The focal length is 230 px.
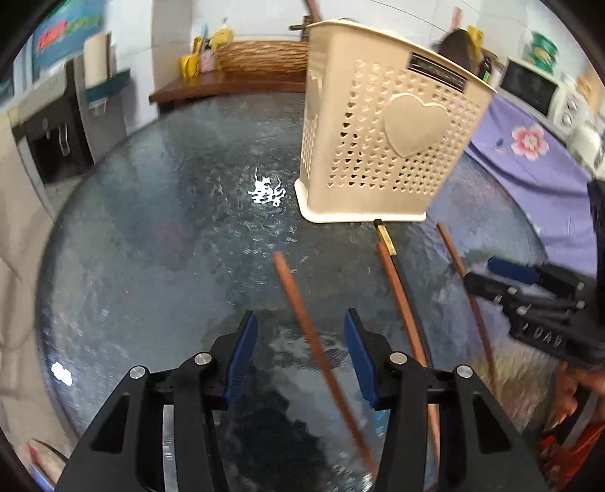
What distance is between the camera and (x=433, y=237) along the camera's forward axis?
8.34 inches

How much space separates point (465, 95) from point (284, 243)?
18.5 cm

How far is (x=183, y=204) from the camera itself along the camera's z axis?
0.199 meters

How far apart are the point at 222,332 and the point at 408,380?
0.112 metres

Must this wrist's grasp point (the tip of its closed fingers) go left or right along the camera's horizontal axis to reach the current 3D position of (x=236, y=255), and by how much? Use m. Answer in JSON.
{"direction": "left", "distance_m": 0.049}

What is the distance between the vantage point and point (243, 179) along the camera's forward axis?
0.752 ft

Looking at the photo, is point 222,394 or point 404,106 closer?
point 222,394

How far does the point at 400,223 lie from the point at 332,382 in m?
0.162

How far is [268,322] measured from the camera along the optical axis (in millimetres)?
143

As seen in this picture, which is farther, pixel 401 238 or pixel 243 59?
pixel 243 59

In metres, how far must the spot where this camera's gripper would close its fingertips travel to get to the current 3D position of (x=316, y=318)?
0.021

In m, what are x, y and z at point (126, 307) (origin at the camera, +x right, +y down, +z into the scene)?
(-0.129, 0.039, 0.131)

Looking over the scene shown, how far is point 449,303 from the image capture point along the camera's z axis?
16.5 cm

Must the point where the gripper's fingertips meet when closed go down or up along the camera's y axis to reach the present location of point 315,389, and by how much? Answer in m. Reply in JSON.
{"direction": "down", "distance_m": 0.044}

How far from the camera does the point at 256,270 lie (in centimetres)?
16.5

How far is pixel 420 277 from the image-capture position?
7.03 inches

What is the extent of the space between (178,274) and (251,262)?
0.186 feet

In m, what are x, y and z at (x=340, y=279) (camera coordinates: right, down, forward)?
(0.028, 0.018, 0.169)

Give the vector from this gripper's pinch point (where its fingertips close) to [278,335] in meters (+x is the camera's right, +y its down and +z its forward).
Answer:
(-0.015, 0.016, 0.008)

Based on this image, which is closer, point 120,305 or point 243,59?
point 120,305

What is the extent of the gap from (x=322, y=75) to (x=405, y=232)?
0.520ft

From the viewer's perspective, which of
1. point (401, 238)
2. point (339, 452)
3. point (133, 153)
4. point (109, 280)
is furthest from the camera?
point (133, 153)

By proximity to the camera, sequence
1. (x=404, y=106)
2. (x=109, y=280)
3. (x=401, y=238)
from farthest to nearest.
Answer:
(x=401, y=238), (x=109, y=280), (x=404, y=106)

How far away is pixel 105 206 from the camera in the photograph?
18.8 cm

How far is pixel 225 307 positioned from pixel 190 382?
8.5cm

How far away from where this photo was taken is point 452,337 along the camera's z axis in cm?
14.6

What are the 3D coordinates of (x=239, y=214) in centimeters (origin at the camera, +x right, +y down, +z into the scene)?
(-5.5, -3.5, 19.8)
